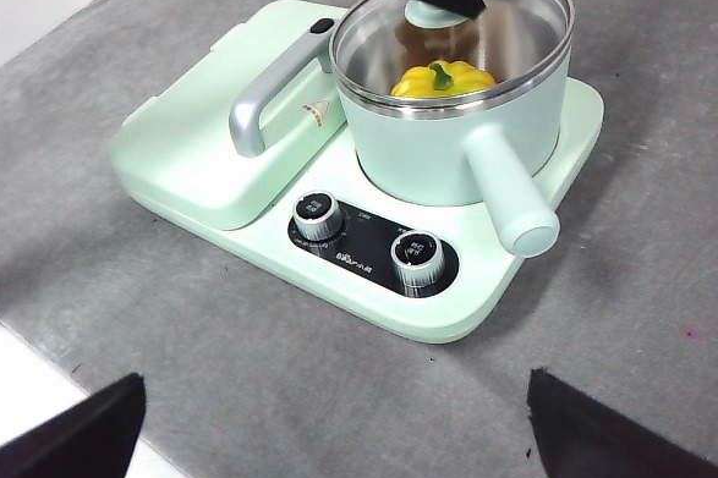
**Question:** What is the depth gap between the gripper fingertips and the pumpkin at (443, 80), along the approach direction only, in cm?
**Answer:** That'd be 29.9 centimetres.

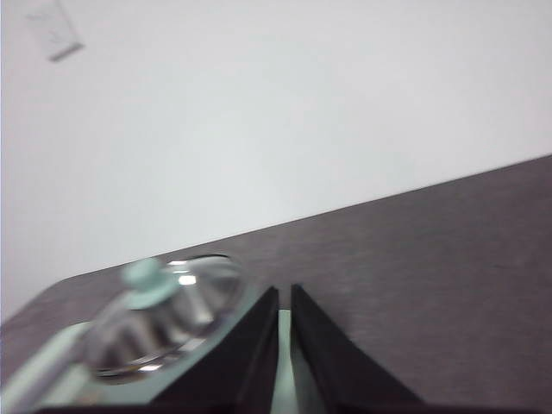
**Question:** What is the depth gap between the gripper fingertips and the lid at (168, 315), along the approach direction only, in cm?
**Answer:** That'd be 17.4 centimetres.

